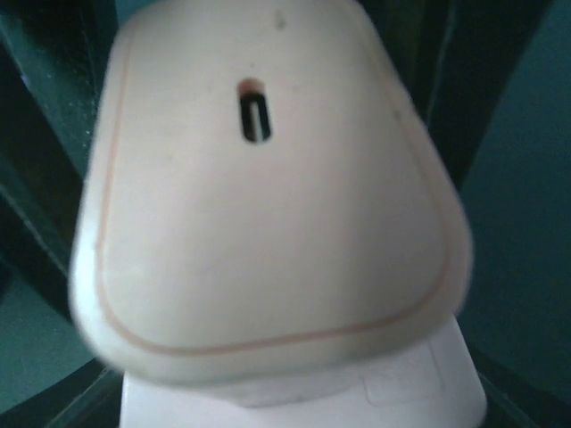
depth of the surface at x=456, y=396
Use mm. Format: JSON
=> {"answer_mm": 60}
I want to know how far the surface at x=533, y=198 is from the camera. Use mm. Format: JSON
=> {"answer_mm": 180}
Along the viewing direction, how far away is the surface at x=541, y=84? Use mm. Format: JSON
=> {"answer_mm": 224}
What distance is the surface at x=477, y=224 from the camera at? Use mm. Format: JSON
=> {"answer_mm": 173}
Distance of the surface at x=499, y=246 from the lens? Use mm. Format: JSON
=> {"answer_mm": 167}
What's the camera's distance to the surface at x=115, y=388? Use mm. Format: JSON
=> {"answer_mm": 68}
